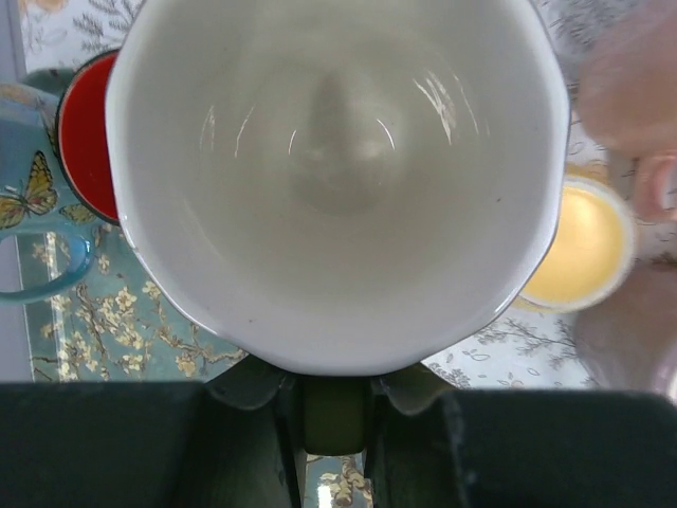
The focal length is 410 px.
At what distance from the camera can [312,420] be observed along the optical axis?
3.81 inches

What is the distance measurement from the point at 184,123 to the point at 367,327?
58 millimetres

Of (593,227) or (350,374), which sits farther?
(593,227)

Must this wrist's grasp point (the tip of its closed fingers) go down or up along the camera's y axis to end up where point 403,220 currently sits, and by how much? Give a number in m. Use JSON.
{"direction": "up", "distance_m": 0.029}

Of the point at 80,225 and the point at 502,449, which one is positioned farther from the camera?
the point at 80,225

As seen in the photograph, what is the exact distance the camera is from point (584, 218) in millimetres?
164

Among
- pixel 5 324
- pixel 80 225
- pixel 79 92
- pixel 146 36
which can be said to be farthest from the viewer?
pixel 5 324

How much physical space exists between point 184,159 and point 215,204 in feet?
0.041

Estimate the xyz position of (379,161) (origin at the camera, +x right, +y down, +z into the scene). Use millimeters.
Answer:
(11, -28, 119)

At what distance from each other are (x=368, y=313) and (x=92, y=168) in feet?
0.668

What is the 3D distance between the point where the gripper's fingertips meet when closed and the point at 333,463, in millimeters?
215

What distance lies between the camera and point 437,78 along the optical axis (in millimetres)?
91

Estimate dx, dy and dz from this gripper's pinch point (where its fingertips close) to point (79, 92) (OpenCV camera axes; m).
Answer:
(-0.131, -0.104, 0.060)

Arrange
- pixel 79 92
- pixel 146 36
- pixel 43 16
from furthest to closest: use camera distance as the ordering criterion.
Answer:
1. pixel 43 16
2. pixel 79 92
3. pixel 146 36

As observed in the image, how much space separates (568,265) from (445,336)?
0.371 ft

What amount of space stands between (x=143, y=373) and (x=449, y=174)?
0.316m

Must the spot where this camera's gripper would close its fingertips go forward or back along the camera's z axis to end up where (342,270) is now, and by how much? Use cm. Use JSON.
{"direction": "back", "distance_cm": 4.9}

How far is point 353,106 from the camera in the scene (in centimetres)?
11.2

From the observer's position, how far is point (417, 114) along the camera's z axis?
10.4cm

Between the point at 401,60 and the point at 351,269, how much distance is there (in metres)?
0.050

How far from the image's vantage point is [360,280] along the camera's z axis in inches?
3.81

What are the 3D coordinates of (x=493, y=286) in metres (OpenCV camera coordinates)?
(0.031, 0.006, 0.082)

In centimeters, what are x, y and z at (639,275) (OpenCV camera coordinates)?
(18.1, 1.1, 24.7)

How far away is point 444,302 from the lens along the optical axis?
86mm

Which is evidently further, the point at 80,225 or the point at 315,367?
the point at 80,225

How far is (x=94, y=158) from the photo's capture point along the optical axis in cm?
22.5

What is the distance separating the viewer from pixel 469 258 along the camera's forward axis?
8.7cm
